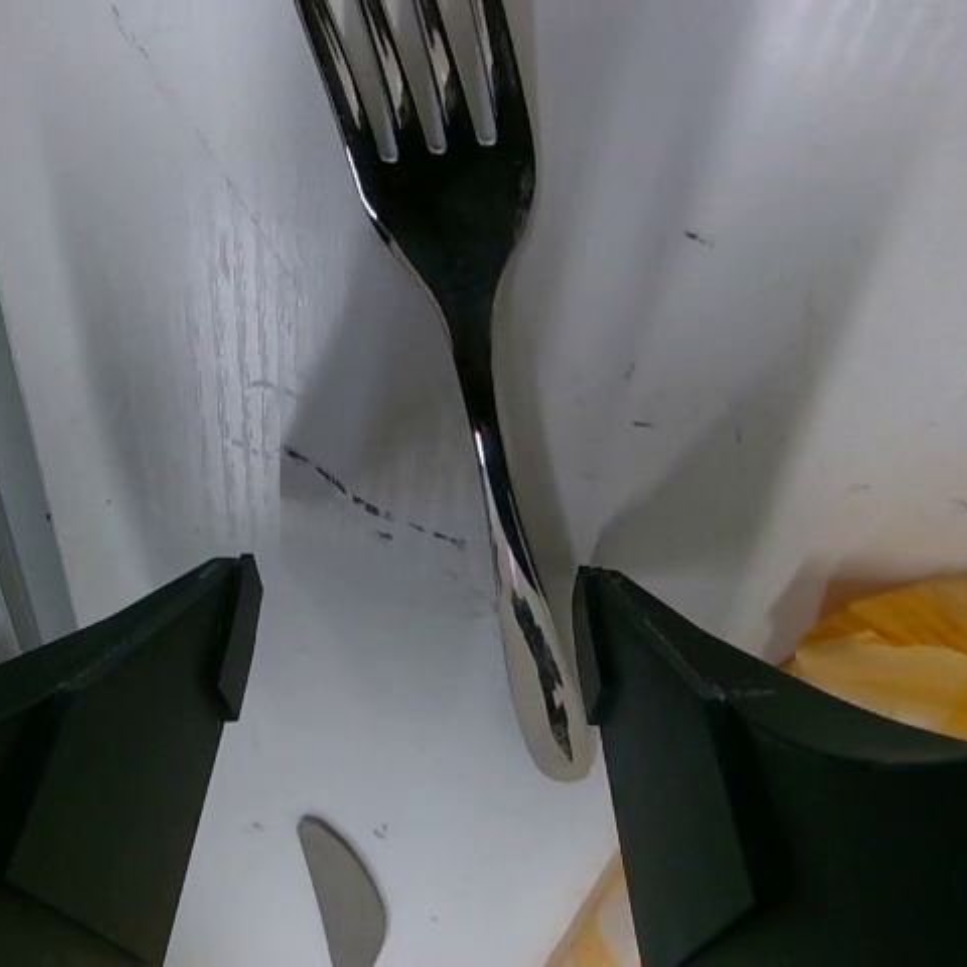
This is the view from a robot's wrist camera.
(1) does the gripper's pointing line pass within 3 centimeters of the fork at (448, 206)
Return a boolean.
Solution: false
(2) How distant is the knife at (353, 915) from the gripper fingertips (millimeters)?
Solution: 171 millimeters
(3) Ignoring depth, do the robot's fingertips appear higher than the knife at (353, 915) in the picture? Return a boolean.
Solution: true
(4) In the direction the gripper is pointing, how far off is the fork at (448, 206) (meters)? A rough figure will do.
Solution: 0.02 meters
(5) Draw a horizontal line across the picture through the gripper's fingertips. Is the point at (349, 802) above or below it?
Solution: below
